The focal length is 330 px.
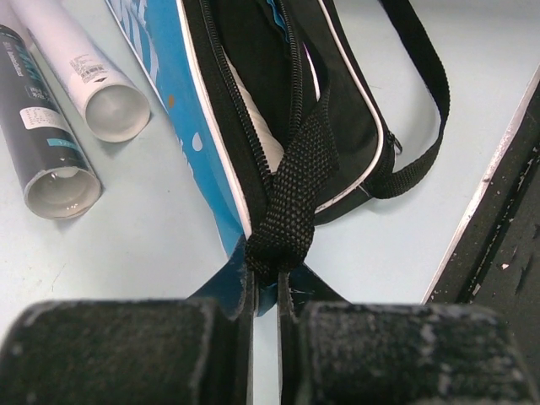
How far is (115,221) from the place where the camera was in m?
0.33

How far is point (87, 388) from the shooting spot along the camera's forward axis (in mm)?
30

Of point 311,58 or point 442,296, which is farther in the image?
point 442,296

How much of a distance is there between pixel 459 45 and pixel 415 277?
0.18m

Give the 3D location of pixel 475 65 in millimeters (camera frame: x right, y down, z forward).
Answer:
(150, -104, 242)

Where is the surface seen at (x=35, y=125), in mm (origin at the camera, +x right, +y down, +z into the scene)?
(-253, -85, 346)

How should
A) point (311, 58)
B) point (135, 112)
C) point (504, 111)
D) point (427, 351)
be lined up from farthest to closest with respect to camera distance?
point (135, 112) → point (504, 111) → point (311, 58) → point (427, 351)

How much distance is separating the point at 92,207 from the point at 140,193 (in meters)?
0.07

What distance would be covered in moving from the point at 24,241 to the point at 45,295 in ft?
0.29

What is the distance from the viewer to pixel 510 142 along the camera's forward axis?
0.707ft

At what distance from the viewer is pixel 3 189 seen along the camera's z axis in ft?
1.43

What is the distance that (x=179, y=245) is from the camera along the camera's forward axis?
290 mm

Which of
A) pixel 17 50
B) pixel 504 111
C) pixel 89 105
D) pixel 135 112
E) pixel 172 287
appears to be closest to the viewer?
pixel 504 111

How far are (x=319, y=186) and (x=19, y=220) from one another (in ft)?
1.41

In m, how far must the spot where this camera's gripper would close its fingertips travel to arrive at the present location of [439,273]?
0.12

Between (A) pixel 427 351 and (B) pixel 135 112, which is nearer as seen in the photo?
(A) pixel 427 351

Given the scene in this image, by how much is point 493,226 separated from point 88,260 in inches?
13.71

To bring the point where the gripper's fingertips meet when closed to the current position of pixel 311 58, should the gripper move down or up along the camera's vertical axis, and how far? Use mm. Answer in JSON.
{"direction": "up", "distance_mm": 91}

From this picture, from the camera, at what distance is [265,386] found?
10.3 centimetres

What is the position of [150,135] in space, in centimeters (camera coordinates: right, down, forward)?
(-13.2, -7.5, 35.4)

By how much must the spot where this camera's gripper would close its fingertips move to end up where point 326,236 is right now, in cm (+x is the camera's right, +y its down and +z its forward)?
(4.1, 0.5, 9.1)

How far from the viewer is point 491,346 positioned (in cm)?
3.2

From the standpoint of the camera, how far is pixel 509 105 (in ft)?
0.73

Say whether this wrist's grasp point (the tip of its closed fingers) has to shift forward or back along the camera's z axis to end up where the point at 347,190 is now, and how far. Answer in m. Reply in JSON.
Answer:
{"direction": "forward", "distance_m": 0.063}

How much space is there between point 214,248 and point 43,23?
0.41 metres

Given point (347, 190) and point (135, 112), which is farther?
point (135, 112)

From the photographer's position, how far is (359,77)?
24.4 centimetres
